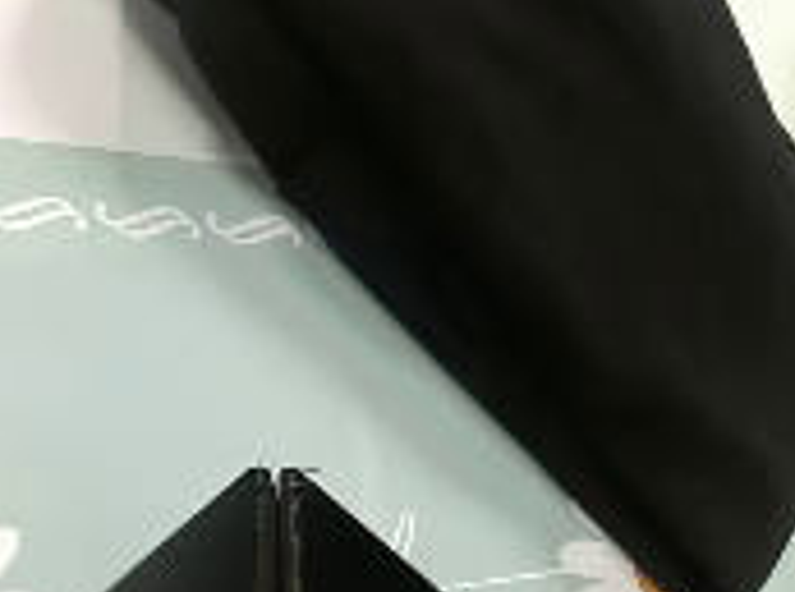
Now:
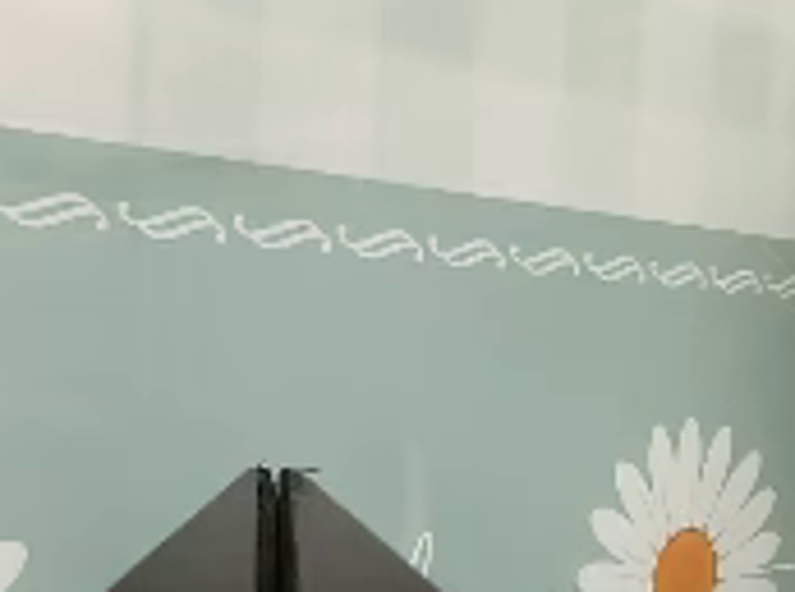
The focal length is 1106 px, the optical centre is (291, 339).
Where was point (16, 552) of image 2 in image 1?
[8, 538]
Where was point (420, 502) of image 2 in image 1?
[400, 484]
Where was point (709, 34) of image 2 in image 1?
hidden
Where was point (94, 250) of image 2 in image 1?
[73, 249]
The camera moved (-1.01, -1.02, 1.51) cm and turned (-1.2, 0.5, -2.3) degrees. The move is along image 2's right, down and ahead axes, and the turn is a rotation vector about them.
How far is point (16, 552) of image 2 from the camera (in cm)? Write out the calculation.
Same point in image 1: (8, 538)
Lens distortion: small
Corrected for the turn = (8, 538) rotated by (1.2, -0.5, 2.3) degrees = (-9, 503)
Shift in y = 503 − 552 = -49 px
Pixels from centre = 503 − 339 = 164 px
Depth = (focal length × move down − pixels from centre × move ahead) ÷ shift = (1106 × (-1.02) − 164 × 1.51) ÷ (-49) = (-1128.12 − 247.64) ÷ (-49) = -1375.76 ÷ (-49) = 28.1 cm
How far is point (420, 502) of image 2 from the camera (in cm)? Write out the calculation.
Same point in image 1: (400, 484)
Lens distortion: small
Corrected for the turn = (400, 484) rotated by (1.2, -0.5, 2.3) degrees = (385, 464)
Shift in y = 464 − 502 = -38 px
Pixels from centre = 464 − 339 = 125 px
Depth = (focal length × move down − pixels from centre × move ahead) ÷ shift = (1106 × (-1.02) − 125 × 1.51) ÷ (-38) = (-1128.12 − 188.75) ÷ (-38) = -1316.87 ÷ (-38) = 34.7 cm
